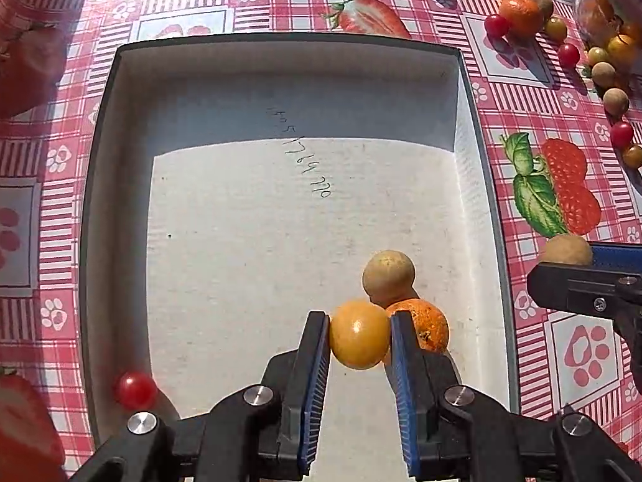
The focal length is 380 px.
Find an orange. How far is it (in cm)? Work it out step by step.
Location: (430, 321)
Edge pixels: (402, 301), (447, 345)
Span in the image = sqrt((447 - 402)^2 + (345 - 301)^2) = 63 px
True span: about 3.0 cm
Distance = focal length * true span / span in the image = 380 * 3.0 / 63 = 18.1 cm
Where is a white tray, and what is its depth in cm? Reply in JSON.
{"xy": [213, 240], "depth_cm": 18.8}
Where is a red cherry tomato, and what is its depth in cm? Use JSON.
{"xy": [137, 389], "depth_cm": 14.7}
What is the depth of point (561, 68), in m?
0.286
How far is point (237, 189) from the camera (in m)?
0.197
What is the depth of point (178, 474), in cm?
6.2
